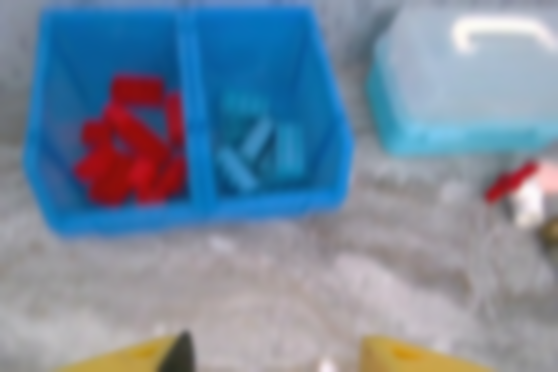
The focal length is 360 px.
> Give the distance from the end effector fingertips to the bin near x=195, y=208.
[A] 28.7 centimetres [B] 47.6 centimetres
[A] 28.7 centimetres
